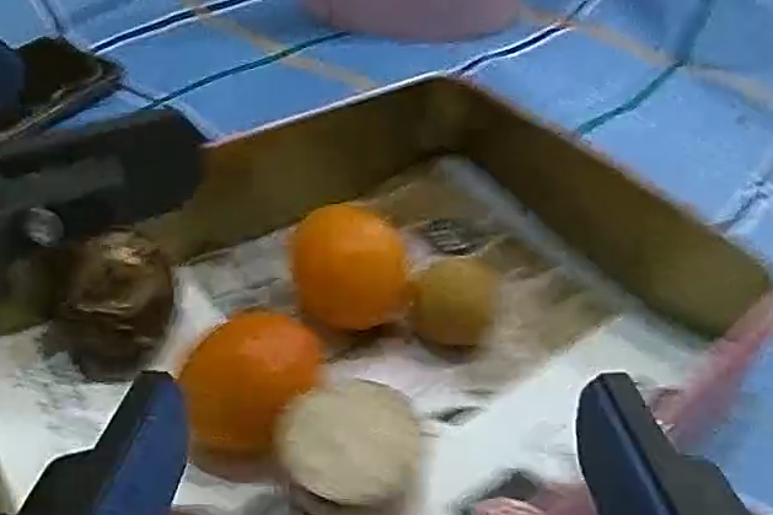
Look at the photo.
- Imagine showing someone this image flipped left-to-right; which object would they see farther left, the small yellow-green fruit @ [457, 302] or the dark brown round fruit @ [116, 296]?
- The small yellow-green fruit
- A point further along the ray from the dark brown round fruit @ [116, 296] past the small yellow-green fruit @ [457, 302] lies on which side of the small yellow-green fruit @ [457, 302], right or left?
- Right
